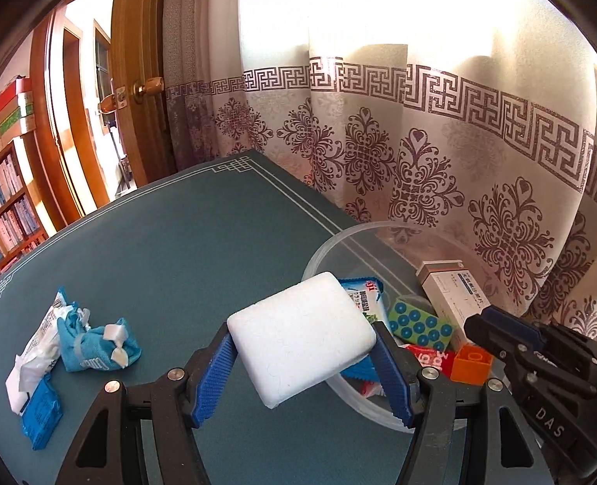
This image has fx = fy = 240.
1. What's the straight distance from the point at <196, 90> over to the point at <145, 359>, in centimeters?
They're about 83.3 centimeters apart.
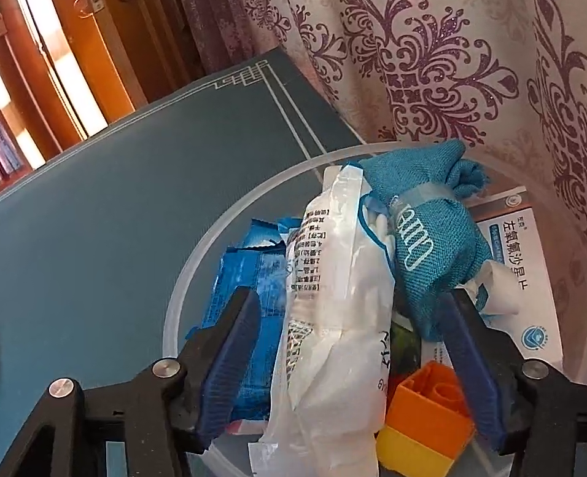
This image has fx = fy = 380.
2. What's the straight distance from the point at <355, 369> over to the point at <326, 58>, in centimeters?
They're about 27.0 centimeters apart.
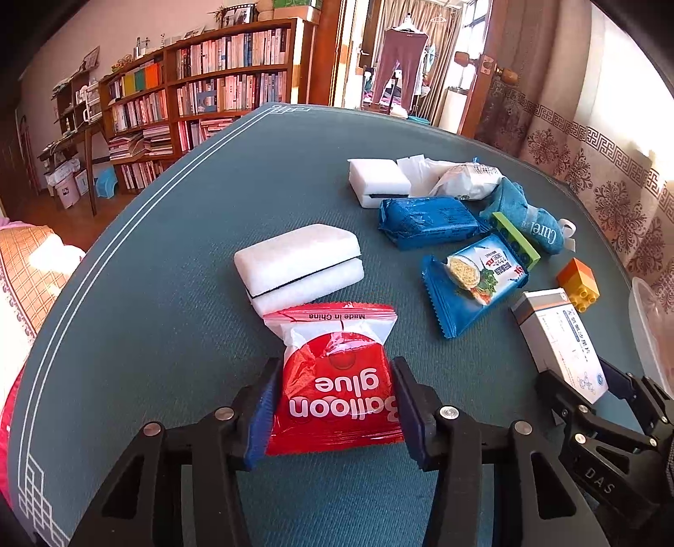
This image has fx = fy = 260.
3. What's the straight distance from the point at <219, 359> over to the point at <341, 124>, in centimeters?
They're about 41.0 centimeters apart.
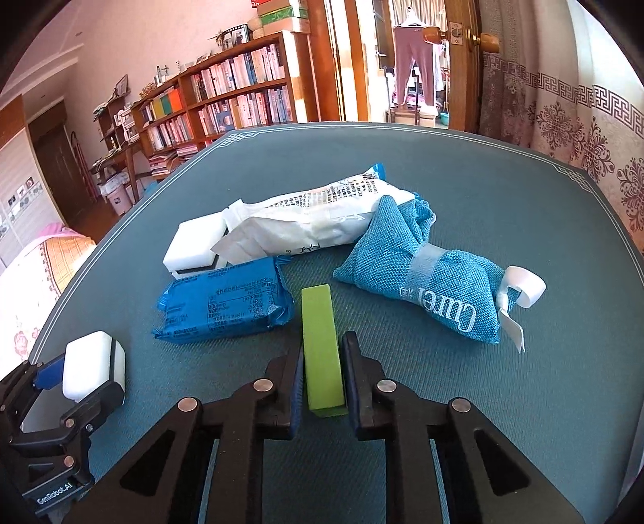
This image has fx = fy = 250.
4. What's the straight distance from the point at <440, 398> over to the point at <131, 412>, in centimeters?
They're about 19.0 centimeters apart.
